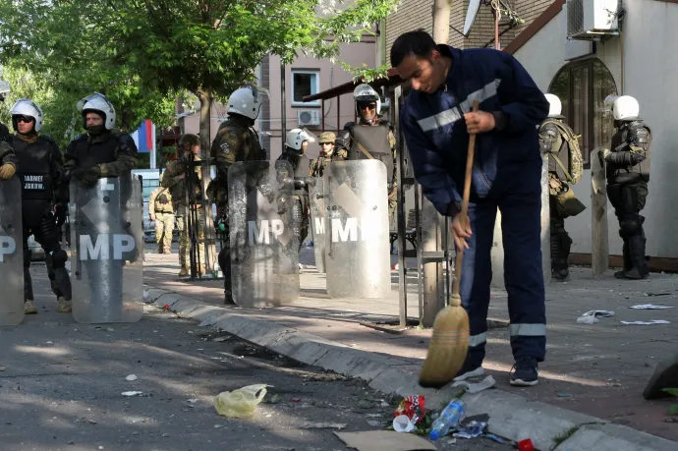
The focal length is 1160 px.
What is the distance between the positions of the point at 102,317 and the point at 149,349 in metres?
2.01

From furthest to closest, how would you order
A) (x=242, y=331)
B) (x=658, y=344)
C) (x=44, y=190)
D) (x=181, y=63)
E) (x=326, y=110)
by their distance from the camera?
(x=326, y=110) > (x=181, y=63) > (x=44, y=190) > (x=242, y=331) > (x=658, y=344)

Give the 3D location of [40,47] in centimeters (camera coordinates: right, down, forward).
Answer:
(-510, -304, 1977)

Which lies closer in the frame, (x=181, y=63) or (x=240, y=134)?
(x=240, y=134)

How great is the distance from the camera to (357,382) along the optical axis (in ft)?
22.5

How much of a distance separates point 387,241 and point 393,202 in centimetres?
228

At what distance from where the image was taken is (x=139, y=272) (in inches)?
416

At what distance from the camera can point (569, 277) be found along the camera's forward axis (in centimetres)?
1361

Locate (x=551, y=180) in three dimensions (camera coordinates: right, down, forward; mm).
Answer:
(2474, -526, 13445)

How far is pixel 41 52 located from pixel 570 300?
12280 millimetres

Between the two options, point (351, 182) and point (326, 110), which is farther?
point (326, 110)

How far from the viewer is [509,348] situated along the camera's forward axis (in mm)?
7379

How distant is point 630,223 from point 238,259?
4870 mm

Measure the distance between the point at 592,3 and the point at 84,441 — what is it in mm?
11717

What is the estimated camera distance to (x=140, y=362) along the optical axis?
7.82 meters

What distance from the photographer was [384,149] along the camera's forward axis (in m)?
13.1

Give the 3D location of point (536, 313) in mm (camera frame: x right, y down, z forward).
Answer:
(1010, 453, 5926)

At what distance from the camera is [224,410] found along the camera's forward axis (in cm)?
581

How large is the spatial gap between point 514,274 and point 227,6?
1387 cm

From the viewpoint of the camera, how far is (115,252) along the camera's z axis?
1045cm

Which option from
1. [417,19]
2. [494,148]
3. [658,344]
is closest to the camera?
[494,148]

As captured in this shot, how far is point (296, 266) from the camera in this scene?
37.4 feet

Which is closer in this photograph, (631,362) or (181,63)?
(631,362)
